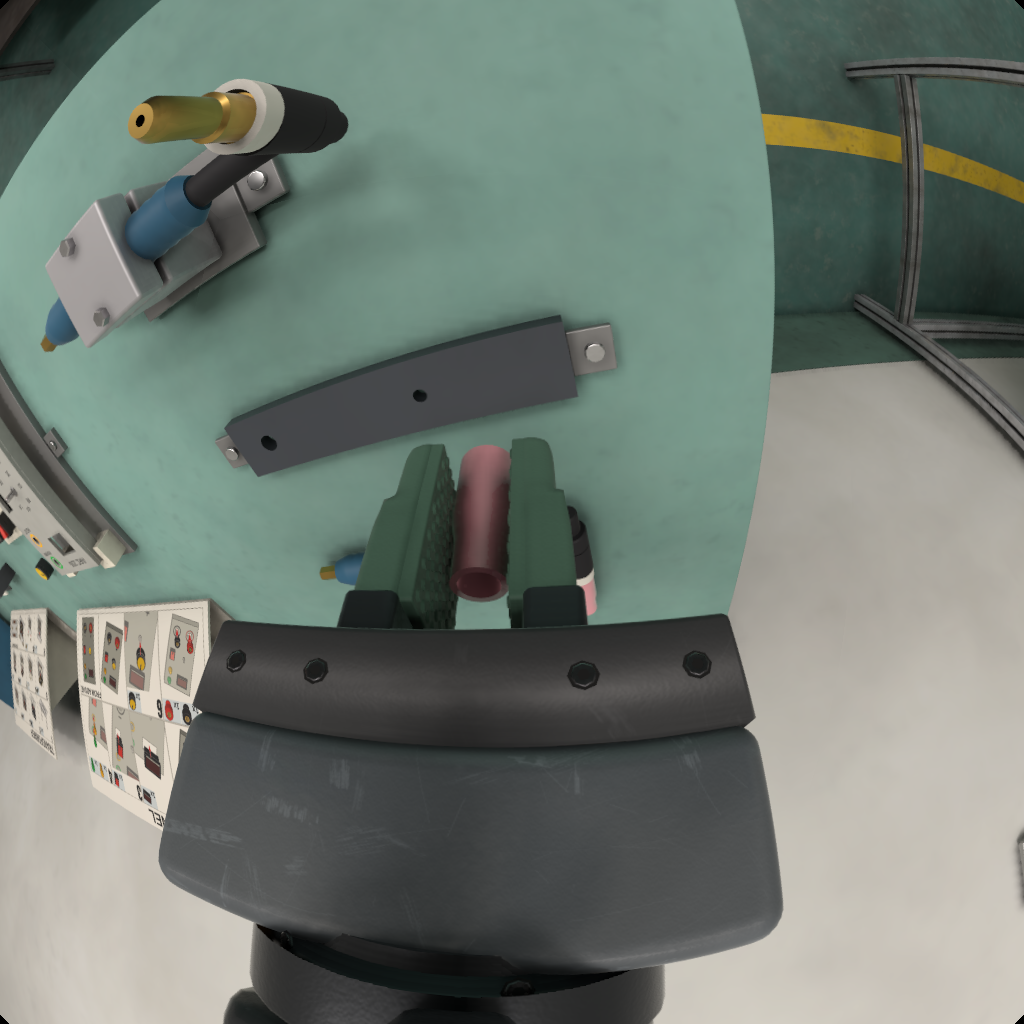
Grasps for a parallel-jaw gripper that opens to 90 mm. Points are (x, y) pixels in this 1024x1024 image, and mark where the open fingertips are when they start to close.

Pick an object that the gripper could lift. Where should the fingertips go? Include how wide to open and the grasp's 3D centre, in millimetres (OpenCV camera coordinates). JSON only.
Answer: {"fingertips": [[354, 348], [402, 446]], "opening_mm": 63, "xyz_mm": [-69, -58, 214]}

